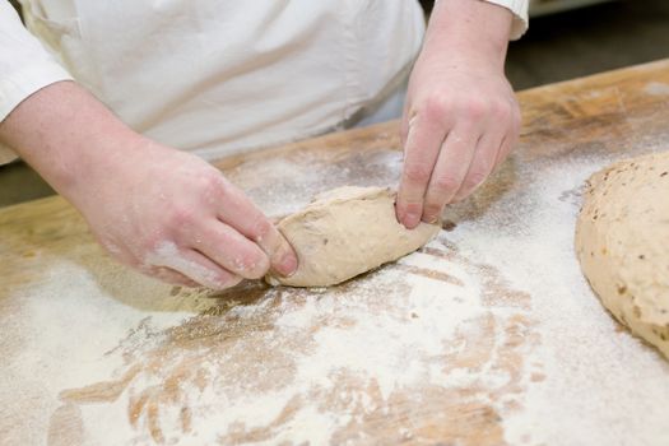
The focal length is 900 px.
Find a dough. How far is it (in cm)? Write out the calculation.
Location: (347, 236)
Edges: (268, 275), (437, 224)
Size in pixels = √((437 - 268)² + (275 - 224)²) = 177 px
True size ≈ 12.5 cm
Depth = focal length × true size / size in pixels = 900 × 12.5 / 177 = 63.6 cm
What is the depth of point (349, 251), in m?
0.63
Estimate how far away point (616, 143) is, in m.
0.73
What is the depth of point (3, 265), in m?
0.73
